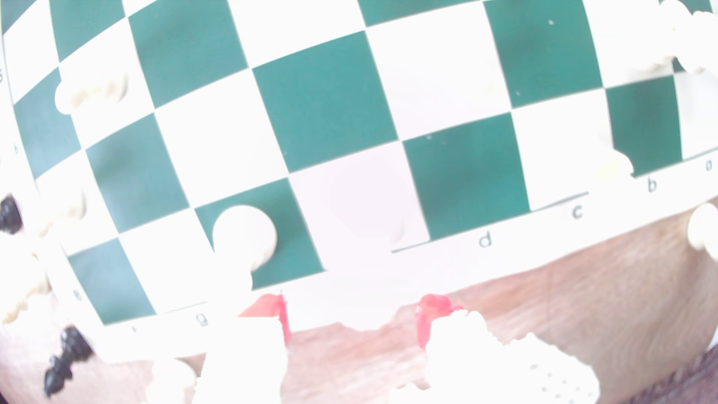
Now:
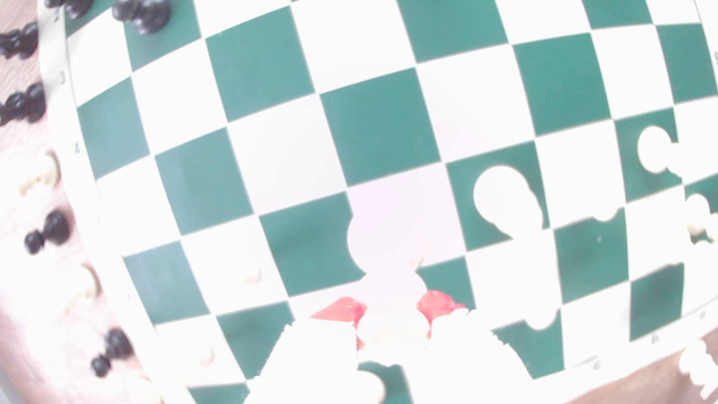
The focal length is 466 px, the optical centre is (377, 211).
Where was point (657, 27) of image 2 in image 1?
out of view
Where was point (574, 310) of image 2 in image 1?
[533, 120]
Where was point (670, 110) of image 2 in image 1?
out of view
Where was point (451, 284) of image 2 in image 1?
[351, 73]
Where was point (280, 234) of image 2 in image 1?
[149, 35]
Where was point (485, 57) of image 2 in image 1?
out of view
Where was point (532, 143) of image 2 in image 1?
out of view
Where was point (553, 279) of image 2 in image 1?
[495, 72]
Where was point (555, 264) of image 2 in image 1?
[494, 50]
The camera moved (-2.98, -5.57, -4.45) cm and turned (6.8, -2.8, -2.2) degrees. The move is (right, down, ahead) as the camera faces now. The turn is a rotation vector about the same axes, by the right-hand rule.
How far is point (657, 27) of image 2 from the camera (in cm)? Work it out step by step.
Same point in image 1: out of view, so can't triangulate
Depth by eye ~ 15.1 cm
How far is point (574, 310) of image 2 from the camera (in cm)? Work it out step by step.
Same point in image 1: (533, 120)
Lens distortion: too large to triangulate
Depth by eye ~ 18.8 cm
